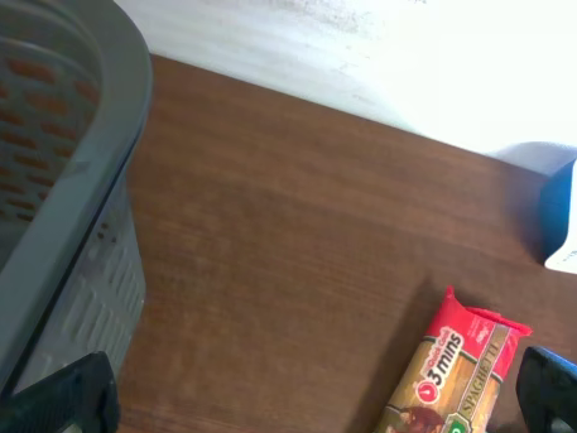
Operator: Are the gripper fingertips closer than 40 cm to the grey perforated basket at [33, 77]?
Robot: Yes.
